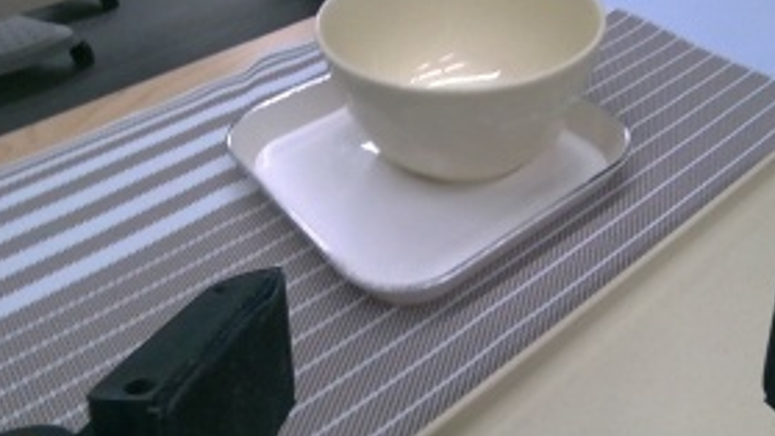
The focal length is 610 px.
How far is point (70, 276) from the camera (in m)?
0.252
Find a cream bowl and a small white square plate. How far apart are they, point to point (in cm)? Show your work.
Cream bowl: at (456, 37), depth: about 30.5 cm
Small white square plate: at (409, 229), depth: about 25.9 cm
Gap in the image plane: about 10.2 cm
Depth gap = 30.5 - 25.9 = 4.6 cm
Total distance = sqrt(gap in the image plane^2 + depth gap^2) = sqrt(10.2^2 + 4.6^2) = 11.2 cm
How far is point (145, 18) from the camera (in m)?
1.748
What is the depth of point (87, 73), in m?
1.549
